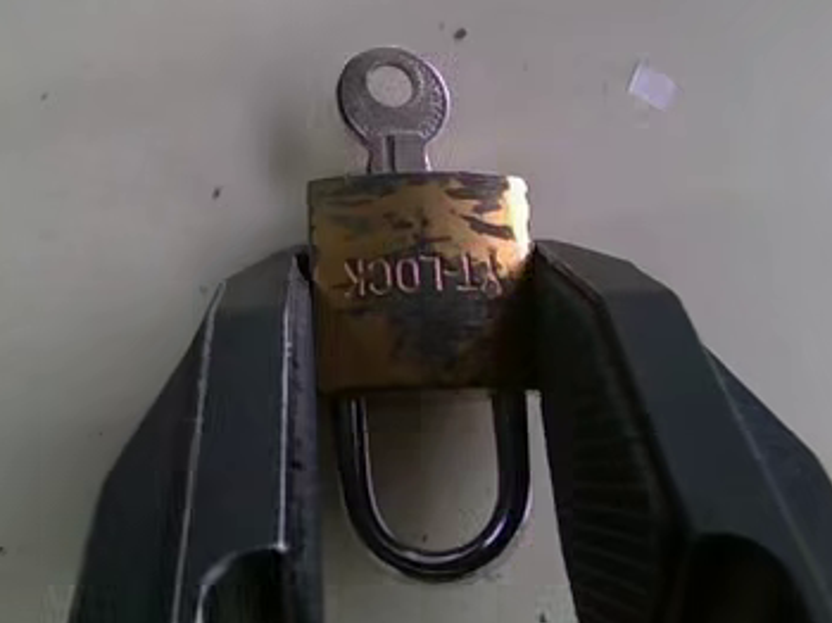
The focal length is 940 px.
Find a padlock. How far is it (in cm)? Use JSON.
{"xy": [421, 253], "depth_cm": 9.3}
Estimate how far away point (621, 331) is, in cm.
7.5
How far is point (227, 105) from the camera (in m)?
0.12
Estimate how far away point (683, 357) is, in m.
0.07
